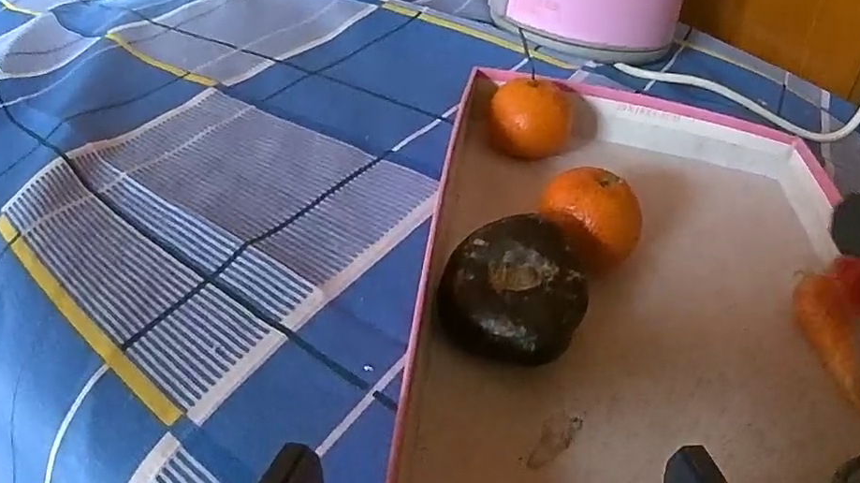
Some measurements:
Prompt: Looking from the camera, where would a wedge on the carrot stop it from drifting sideways into the dark round fruit located at (513, 291), left or right?
Response: Left

Prompt: To slide the dark round fruit located at (513, 291) until it touches the carrot, which way, left or right, must the dark round fruit located at (513, 291) be pushed as seen in the image?
Response: Right

